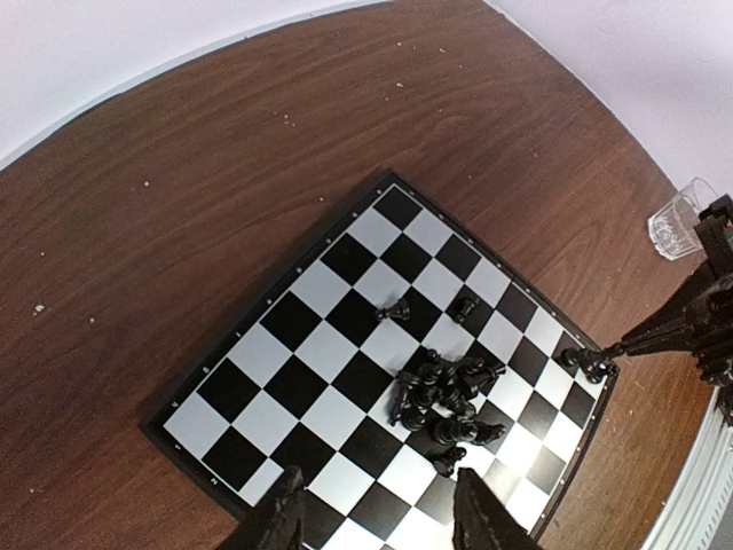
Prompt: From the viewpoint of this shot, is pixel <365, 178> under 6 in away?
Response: No.

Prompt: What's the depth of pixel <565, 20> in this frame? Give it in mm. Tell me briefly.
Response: The estimated depth of pixel <565, 20> from the camera is 494 mm.

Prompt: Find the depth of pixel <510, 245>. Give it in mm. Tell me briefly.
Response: Pixel <510, 245> has a depth from the camera of 343 mm.

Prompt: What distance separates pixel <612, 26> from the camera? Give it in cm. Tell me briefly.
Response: In this image, the depth of pixel <612, 26> is roughly 44.3 cm.

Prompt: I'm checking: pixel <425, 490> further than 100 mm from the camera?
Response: Yes.

